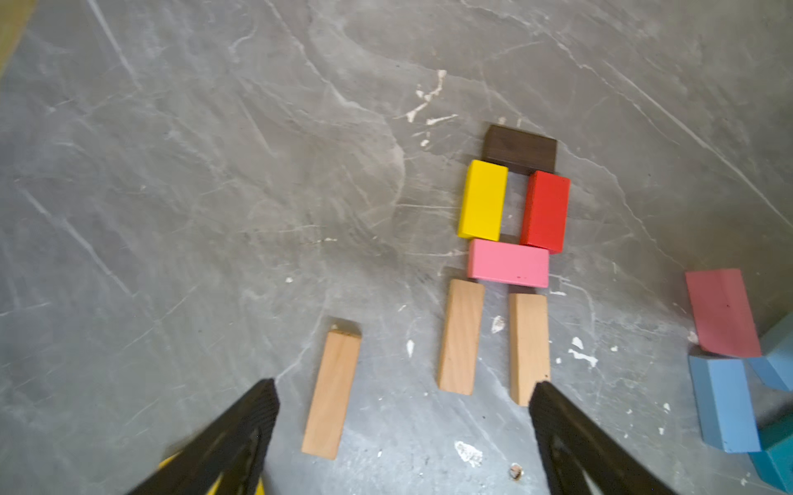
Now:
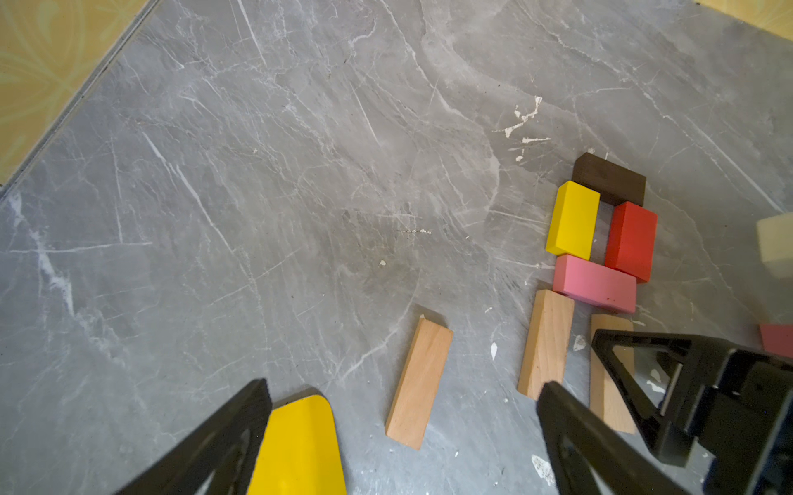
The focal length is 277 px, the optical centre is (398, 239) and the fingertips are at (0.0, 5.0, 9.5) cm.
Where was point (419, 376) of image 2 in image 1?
[329, 389]
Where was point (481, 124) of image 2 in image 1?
[381, 113]
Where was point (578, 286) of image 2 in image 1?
[488, 269]
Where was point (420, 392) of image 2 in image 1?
[331, 404]
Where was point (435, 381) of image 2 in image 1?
[345, 392]
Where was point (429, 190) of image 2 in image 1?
[331, 195]
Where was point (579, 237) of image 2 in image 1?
[486, 219]
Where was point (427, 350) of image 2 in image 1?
[335, 362]
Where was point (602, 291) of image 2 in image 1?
[513, 271]
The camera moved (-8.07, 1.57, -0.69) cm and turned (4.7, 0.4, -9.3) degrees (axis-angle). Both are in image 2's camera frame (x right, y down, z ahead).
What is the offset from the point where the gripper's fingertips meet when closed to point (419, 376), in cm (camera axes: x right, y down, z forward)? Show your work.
Match in image 1: (329, 389)
Lens distortion: small
Without the rotation = (329, 389) rotated by (-4.7, -0.4, 9.3) degrees = (297, 406)
Shift in x = 297 − 419 = -122 px
Pixels from centre = 297 − 398 = -101 px
Depth = (focal length × move right − pixels from centre × move ahead) ÷ shift = (277 × (-8.07) − (-101) × (-0.69)) ÷ (-122) = (-2235.39 − 69.69) ÷ (-122) = -2305.08 ÷ (-122) = 18.9 cm
Right of the camera ≈ 1.4 cm
Down from the camera ≈ 8.7 cm
From the fingertips = (right, down, depth) − fingertips = (1.4, 8.7, 18.9) − (0.0, 5.0, 9.5) = (1.4, 3.7, 9.4) cm
If I closed now, would that point be between the fingertips? no
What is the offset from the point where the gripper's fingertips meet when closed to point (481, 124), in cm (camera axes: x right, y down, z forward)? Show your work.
Match in image 1: (381, 113)
Lens distortion: small
Without the rotation = (381, 113) rotated by (-4.7, -0.4, 9.3) degrees = (398, 138)
Shift in x = 398 − 481 = -83 px
Pixels from centre = 398 − 398 = 0 px
Depth = (focal length × move right − pixels from centre × move ahead) ÷ shift = (277 × (-8.07) − 0 × (-0.69)) ÷ (-83) = (-2235.39 − 0) ÷ (-83) = -2235.39 ÷ (-83) = 26.9 cm
Right of the camera ≈ 8.0 cm
Down from the camera ≈ -10.5 cm
From the fingertips = (right, down, depth) − fingertips = (8.0, -10.5, 26.9) − (0.0, 5.0, 9.5) = (8.0, -15.5, 17.4) cm
If I closed now, would that point be between the fingertips? no
